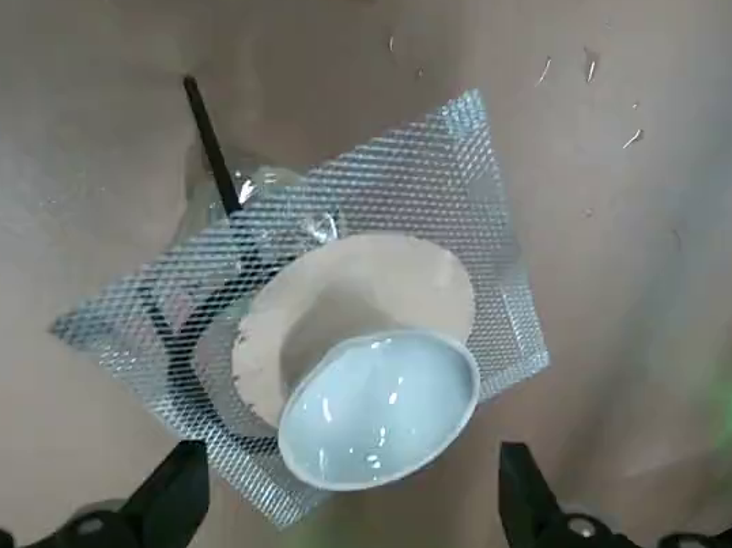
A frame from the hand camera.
Which object has the greater depth, point (x=178, y=14) or point (x=543, y=204)?
1: point (x=543, y=204)
2: point (x=178, y=14)
1

Report the depth value at point (x=90, y=260).
1: 62.9cm
2: 40.3cm
3: 25.7cm
4: 98.4cm
3

point (x=305, y=503) vs point (x=252, y=423), which is further away
1: point (x=252, y=423)
2: point (x=305, y=503)
2

camera to point (x=708, y=318) distance pls
1: 50.9cm
2: 75.5cm
1

What's the distance to point (x=114, y=518) from the camera position?
1: 10.2cm
2: 5.7cm
1

Measure point (x=305, y=503) to point (x=543, y=204), straight line.
1: 24.2cm
2: 12.0cm
3: 5.9cm
4: 49.0cm
1

